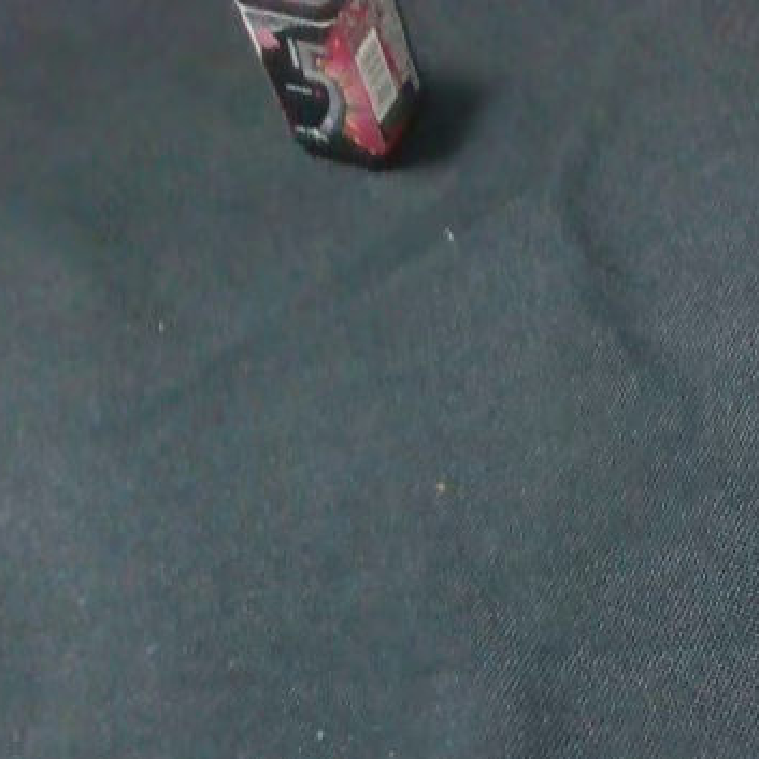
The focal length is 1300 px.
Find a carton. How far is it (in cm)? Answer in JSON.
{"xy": [330, 74], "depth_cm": 46.2}
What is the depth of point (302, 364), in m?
0.46
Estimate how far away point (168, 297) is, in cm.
48.4
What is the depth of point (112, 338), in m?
0.48
